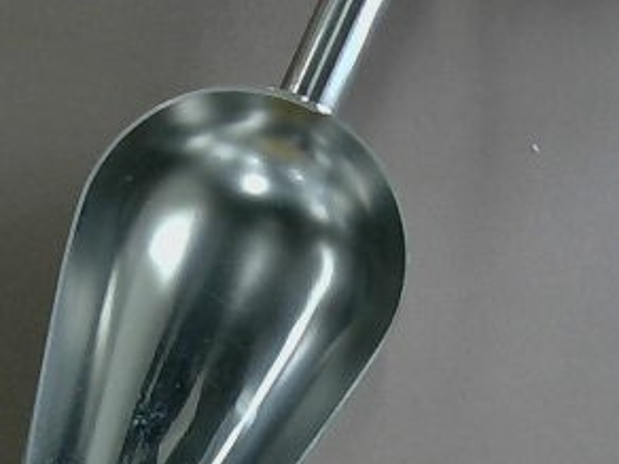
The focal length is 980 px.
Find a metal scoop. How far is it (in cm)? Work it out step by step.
Position in the image: (232, 276)
Edge pixels: (105, 156), (402, 236)
Apparent size = √((402 - 105)² + (236 - 156)²) = 308 px
Actual size ≈ 9.0 cm
Distance = focal length × actual size / apparent size = 980 × 9.0 / 308 = 28.6 cm
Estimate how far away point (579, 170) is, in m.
0.328
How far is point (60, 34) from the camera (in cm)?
31.9
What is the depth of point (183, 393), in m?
0.296
